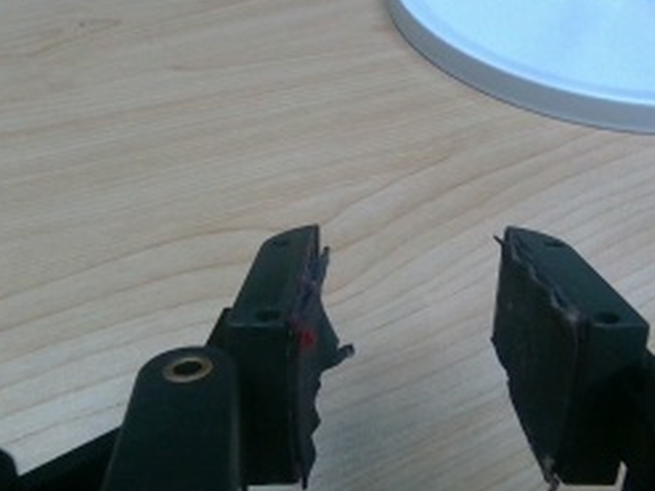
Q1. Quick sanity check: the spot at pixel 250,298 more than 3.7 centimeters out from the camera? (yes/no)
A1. yes

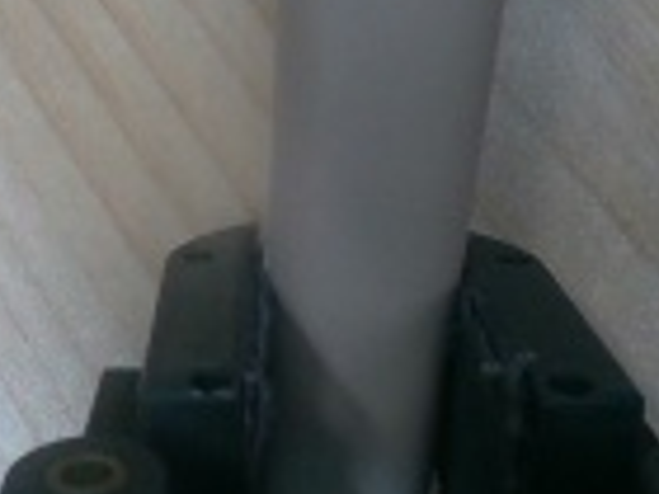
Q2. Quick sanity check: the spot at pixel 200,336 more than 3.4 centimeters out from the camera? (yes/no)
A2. yes

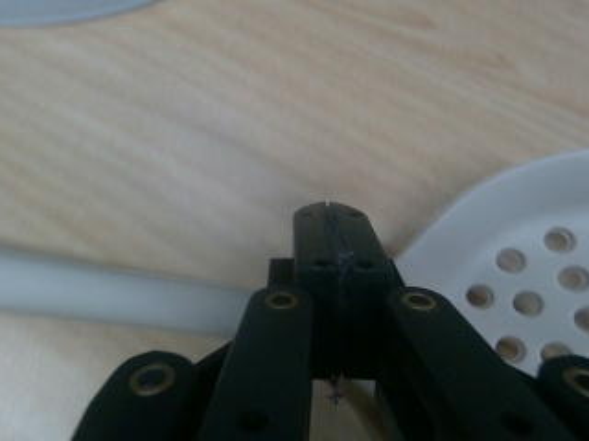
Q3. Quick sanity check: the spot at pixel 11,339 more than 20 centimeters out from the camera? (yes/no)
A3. no

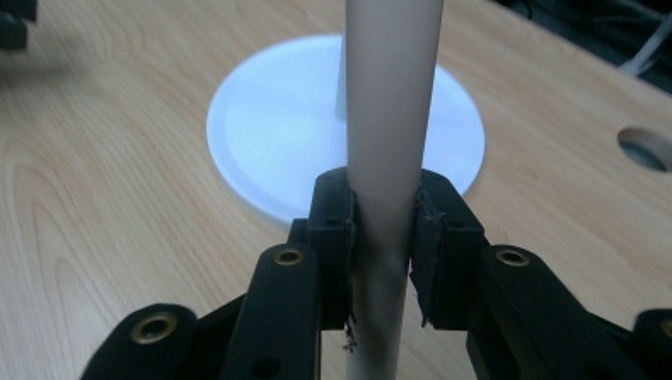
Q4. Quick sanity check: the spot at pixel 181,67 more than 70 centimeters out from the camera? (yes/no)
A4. no

